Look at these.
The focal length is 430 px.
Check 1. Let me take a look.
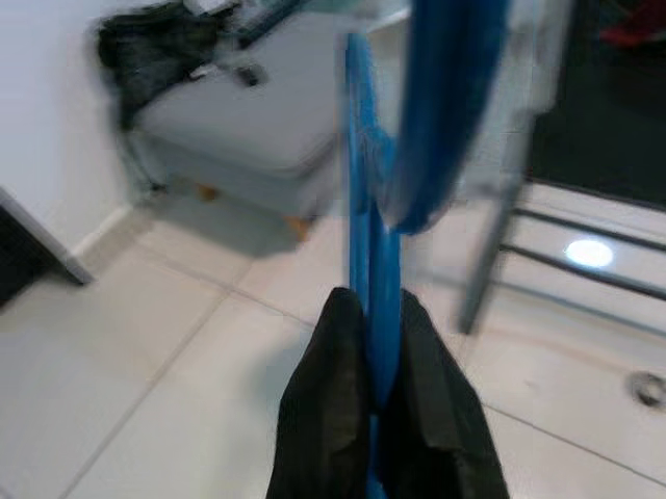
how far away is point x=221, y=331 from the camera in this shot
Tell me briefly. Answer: About 90.8 cm.
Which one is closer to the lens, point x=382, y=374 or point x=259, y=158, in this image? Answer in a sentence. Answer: I'd say point x=382, y=374.
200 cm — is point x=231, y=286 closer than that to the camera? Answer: yes
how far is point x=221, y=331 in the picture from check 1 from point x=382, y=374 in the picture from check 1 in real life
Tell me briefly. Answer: Around 88.9 cm, point to point.
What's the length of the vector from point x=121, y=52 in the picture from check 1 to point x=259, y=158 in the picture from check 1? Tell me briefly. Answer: Roughly 38.0 cm.
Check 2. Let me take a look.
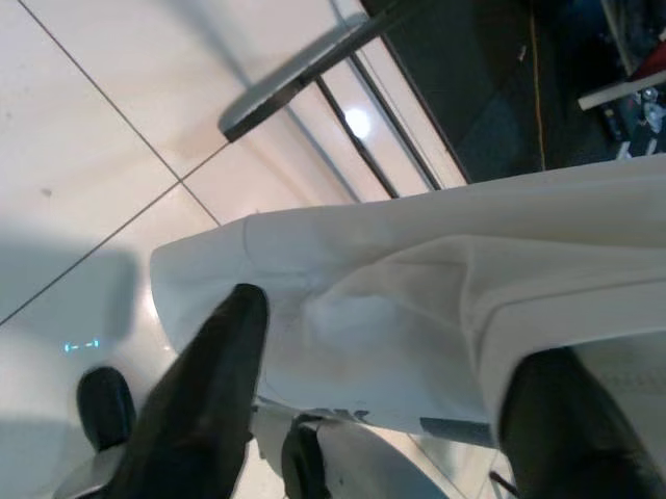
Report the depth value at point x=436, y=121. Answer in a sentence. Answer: I'd estimate 108.2 cm.
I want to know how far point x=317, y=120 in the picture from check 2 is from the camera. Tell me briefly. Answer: Roughly 87.7 cm from the viewpoint.
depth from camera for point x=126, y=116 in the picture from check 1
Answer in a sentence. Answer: It's roughly 87.2 cm from the lens.
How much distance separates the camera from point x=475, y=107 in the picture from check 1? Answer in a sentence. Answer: That's 7.5 cm.
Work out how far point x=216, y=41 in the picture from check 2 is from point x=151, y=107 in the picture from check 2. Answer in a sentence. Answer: It comes to 17.7 cm.
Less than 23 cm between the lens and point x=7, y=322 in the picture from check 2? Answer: no
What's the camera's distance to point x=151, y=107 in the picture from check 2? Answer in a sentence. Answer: It's about 68.1 cm away.
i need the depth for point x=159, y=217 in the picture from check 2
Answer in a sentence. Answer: That's 68.3 cm.
